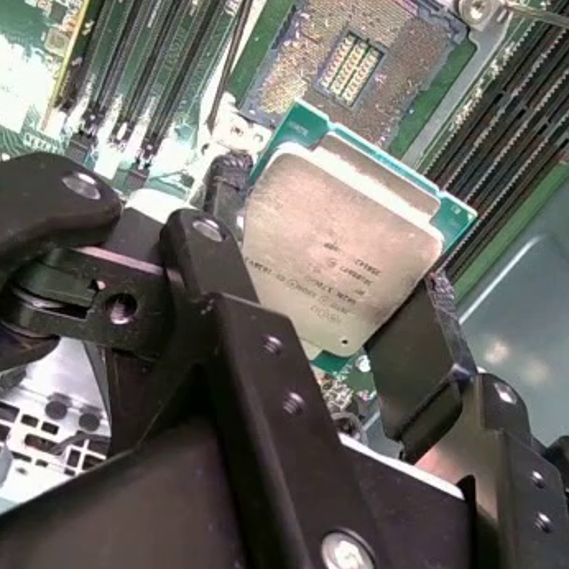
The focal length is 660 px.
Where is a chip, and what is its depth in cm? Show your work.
Pixel: (339, 237)
Opposite edges: (252, 186), (411, 292)
Size in pixels = √((411 - 252)² + (292 - 186)²) = 191 px
Actual size ≈ 4.4 cm
Distance from the camera = focal length × actual size / size in pixels = 660 × 4.4 / 191 = 15.2 cm
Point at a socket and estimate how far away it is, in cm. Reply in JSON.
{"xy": [352, 66], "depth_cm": 20.9}
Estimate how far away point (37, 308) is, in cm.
10.2
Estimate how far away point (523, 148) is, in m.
0.228
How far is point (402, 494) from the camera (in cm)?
9.3
